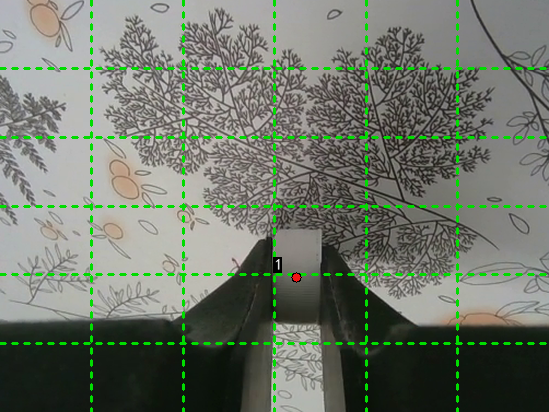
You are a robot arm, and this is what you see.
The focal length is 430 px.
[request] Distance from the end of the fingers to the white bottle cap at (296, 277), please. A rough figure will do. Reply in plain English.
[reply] The white bottle cap at (296, 277) is located 20 mm from the end effector's fingertips.
